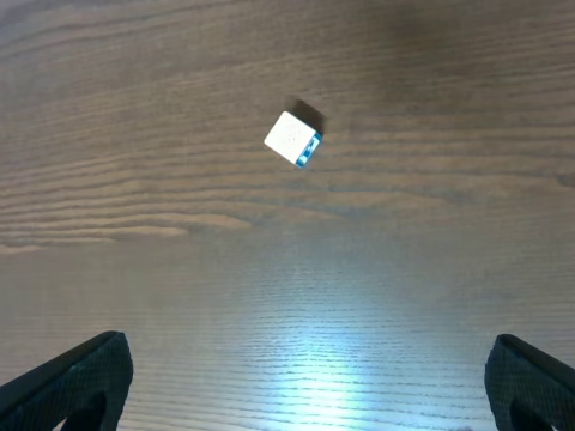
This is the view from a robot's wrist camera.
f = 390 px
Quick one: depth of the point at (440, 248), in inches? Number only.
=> 11.8
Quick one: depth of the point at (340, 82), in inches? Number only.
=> 12.5
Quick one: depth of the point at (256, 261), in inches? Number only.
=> 13.2
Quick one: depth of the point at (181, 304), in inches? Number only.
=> 13.9
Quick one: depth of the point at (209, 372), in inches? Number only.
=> 13.7
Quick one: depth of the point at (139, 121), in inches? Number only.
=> 14.4
